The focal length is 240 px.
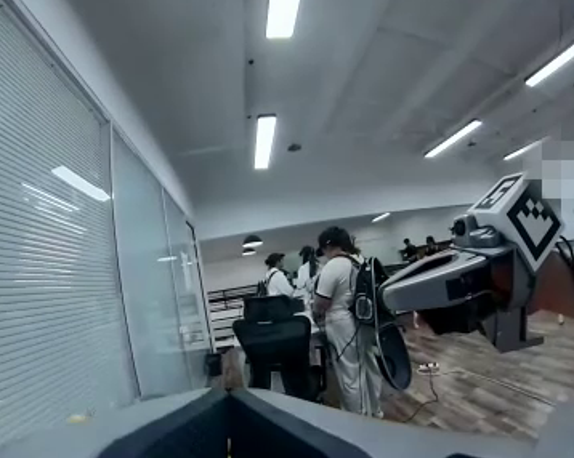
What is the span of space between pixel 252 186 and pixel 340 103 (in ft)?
6.74

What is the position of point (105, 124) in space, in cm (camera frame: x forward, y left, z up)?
(119.7, 106.4, 70.5)

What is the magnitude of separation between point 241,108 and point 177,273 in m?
2.32

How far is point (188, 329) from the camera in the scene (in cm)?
233.3

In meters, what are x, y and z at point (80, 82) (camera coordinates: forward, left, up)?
(0.883, 0.969, 0.811)

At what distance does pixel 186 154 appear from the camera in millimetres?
3578

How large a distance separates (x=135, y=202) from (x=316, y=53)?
269.0 cm

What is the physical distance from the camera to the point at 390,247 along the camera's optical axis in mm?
5641

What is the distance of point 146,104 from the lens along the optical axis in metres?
2.12

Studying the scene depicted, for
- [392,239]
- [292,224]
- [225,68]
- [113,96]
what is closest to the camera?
[113,96]

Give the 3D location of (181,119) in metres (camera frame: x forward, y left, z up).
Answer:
(2.954, 1.313, 1.514)

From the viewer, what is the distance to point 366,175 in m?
5.04

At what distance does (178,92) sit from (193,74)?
28.9cm

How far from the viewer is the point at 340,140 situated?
469.7cm

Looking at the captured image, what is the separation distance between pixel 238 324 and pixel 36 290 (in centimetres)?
119.6

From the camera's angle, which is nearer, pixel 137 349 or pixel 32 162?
pixel 32 162

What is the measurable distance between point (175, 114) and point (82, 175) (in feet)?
7.66

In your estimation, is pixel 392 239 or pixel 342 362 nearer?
pixel 342 362

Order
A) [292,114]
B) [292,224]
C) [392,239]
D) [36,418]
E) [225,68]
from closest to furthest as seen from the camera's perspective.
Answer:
[36,418]
[225,68]
[292,114]
[292,224]
[392,239]

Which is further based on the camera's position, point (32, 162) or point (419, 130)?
point (419, 130)

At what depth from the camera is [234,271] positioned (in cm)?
500.1

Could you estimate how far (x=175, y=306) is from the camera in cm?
201.2

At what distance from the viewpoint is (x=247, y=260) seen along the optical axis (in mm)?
5082
